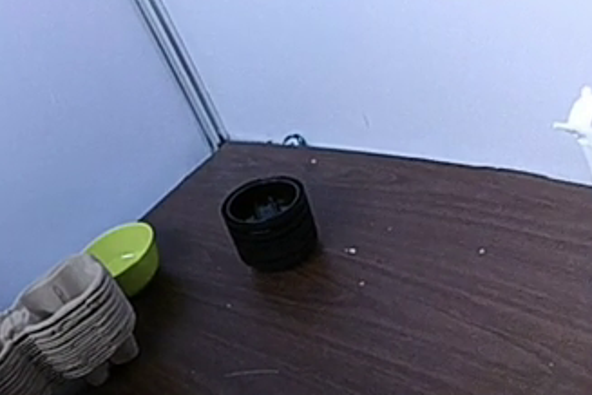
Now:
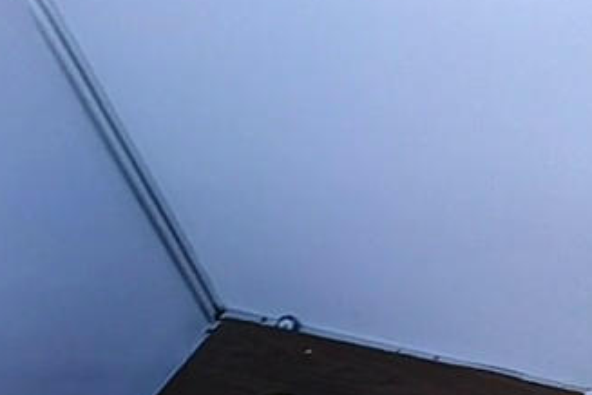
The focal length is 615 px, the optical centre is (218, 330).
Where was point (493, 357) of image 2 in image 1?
[516, 157]
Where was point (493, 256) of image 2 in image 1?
[511, 24]
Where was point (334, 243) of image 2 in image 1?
[341, 33]
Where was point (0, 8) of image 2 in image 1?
out of view
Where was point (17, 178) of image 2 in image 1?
out of view
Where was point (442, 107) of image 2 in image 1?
out of view
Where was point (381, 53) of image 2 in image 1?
out of view
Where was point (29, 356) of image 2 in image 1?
[13, 157]
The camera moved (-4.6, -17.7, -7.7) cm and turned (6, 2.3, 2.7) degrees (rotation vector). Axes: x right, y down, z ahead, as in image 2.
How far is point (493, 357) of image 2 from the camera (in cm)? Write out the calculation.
In image 1: (516, 157)
Lens distortion: too large to triangulate
Depth by eye ≈ 72.1 cm
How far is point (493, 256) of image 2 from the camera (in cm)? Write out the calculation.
In image 1: (511, 24)
Lens distortion: too large to triangulate
Depth by eye ≈ 61.8 cm
